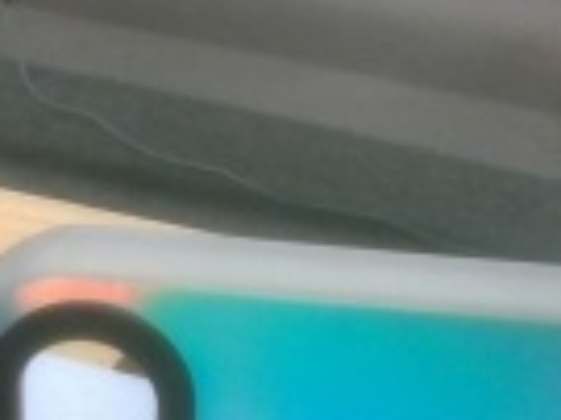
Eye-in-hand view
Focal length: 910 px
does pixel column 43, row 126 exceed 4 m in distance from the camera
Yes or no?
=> no
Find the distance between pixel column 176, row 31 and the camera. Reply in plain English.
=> The estimated depth of pixel column 176, row 31 from the camera is 1.83 m.
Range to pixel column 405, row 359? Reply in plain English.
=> The z-distance from the camera to pixel column 405, row 359 is 0.08 m.
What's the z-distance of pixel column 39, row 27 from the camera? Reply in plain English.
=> Along the camera's viewing axis, pixel column 39, row 27 is 1.79 m out.
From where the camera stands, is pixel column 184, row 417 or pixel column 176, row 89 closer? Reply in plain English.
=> In this photo, of pixel column 184, row 417 and pixel column 176, row 89, the one closer to the camera is pixel column 184, row 417.
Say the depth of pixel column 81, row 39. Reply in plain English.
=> The camera is separated from pixel column 81, row 39 by 1.77 m.
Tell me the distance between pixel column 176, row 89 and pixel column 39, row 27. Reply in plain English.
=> Pixel column 39, row 27 lies at a distance from pixel column 176, row 89 of about 0.34 m.
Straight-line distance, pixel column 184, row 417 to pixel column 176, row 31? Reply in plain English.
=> The direct distance between pixel column 184, row 417 and pixel column 176, row 31 works out to 1.80 m.
